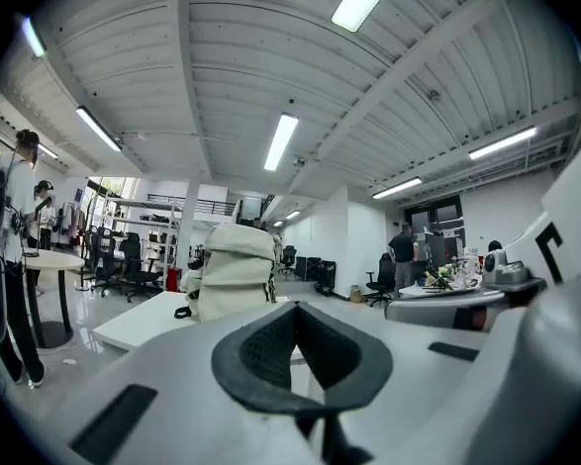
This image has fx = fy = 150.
| direct distance the spot at pixel (x=163, y=267)–the backpack seen at (x=235, y=275) (meters) | 3.1 |
| additional distance the spot at pixel (x=334, y=270) beyond the spot at pixel (x=199, y=119) (meters) | 1.9 |
| the backpack seen at (x=235, y=275) z distance from camera (meters) | 0.5 |
| the spot at pixel (x=319, y=215) vs the spot at pixel (x=163, y=267) farther | spot at pixel (x=319, y=215) |
| sensor-to-spot at pixel (x=241, y=164) distance (meters) | 3.1 |
| measured distance the spot at pixel (x=319, y=215) to the spot at pixel (x=350, y=182) (meters) | 1.4 |
